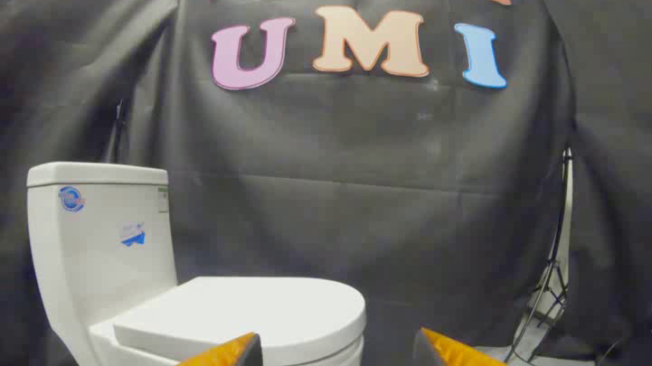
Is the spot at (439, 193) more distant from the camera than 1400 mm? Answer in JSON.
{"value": false}
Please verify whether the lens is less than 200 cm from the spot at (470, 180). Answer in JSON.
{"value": true}
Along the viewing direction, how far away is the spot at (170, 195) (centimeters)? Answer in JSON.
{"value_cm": 92.4}
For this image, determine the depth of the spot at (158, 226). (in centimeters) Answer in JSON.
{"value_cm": 63.0}
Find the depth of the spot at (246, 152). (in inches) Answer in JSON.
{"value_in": 35.7}
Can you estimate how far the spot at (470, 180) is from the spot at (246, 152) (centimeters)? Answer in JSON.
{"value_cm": 68.8}
